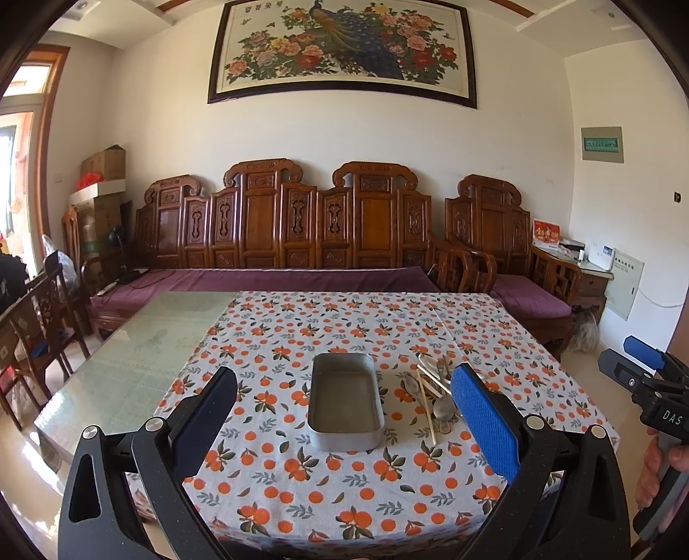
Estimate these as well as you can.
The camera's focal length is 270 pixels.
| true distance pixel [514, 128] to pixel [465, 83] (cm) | 49 |
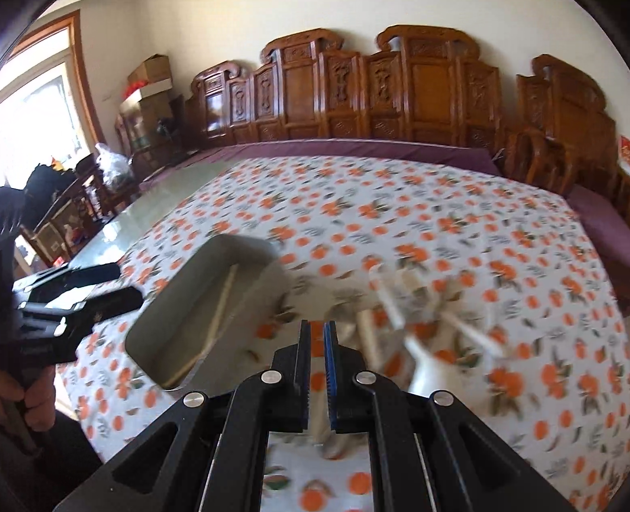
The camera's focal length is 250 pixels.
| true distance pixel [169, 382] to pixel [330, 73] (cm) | 143 |
